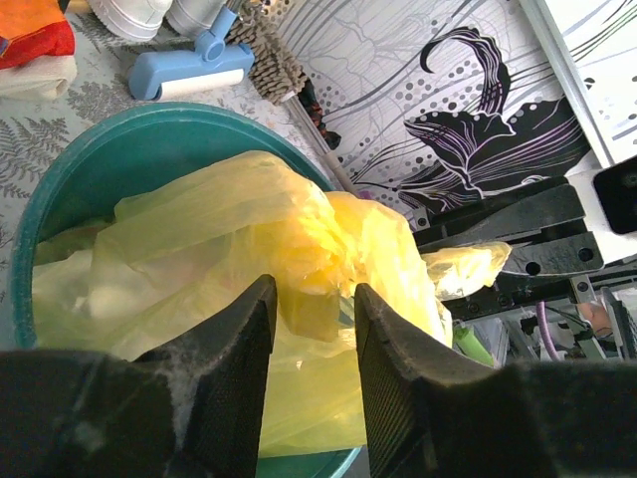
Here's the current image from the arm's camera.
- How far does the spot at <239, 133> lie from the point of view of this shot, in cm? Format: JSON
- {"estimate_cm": 28.3}
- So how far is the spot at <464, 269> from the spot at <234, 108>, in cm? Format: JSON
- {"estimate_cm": 60.6}
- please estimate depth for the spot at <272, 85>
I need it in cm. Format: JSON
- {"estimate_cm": 74.2}
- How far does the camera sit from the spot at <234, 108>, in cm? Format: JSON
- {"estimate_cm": 69.7}
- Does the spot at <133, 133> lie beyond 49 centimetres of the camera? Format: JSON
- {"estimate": false}
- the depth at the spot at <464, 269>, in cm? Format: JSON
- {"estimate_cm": 19.7}
